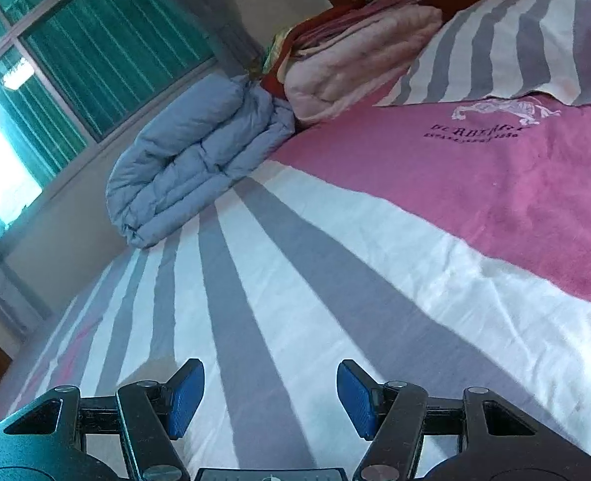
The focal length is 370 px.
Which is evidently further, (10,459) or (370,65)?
(370,65)

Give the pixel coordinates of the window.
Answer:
(39, 84)

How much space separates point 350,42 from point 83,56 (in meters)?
1.448

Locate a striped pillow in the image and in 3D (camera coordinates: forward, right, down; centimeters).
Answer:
(520, 39), at (39.4, 32.0, -29.1)

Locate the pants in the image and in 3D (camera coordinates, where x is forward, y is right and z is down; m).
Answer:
(160, 365), at (0.400, -0.160, 0.147)

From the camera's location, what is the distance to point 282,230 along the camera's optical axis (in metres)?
0.495

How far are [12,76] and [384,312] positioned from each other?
2.102m

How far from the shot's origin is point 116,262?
116.8 cm

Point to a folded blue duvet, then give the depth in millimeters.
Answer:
[193, 154], 903 millimeters

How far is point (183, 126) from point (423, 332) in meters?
0.807

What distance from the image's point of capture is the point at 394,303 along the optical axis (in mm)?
267

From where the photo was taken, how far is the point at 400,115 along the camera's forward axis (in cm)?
60.8

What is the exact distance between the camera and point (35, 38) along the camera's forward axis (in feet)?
4.468

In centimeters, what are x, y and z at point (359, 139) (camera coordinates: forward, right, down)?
(62.1, 11.2, -17.7)

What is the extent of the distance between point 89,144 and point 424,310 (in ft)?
5.915

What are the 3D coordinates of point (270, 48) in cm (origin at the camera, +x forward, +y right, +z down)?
(91.4, -6.1, -52.8)

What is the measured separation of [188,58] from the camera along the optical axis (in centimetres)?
166.9

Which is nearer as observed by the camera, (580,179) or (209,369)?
(580,179)

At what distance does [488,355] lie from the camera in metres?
0.184

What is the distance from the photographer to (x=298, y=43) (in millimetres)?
831

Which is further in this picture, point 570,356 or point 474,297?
point 474,297
